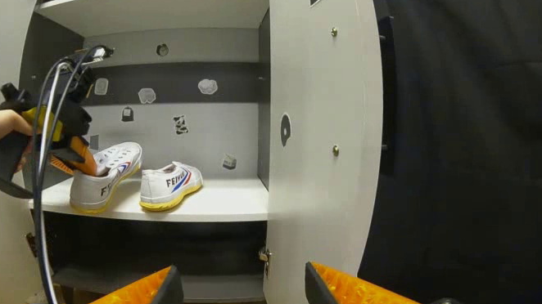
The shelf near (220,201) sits 18.4 inches from the camera.
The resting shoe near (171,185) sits 16.3 inches from the camera.
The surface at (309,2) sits 8.4 inches from the camera.
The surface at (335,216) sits 7.4 inches from the camera.
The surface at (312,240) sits 9.0 inches from the camera.
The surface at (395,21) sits 41.2 inches from the camera.
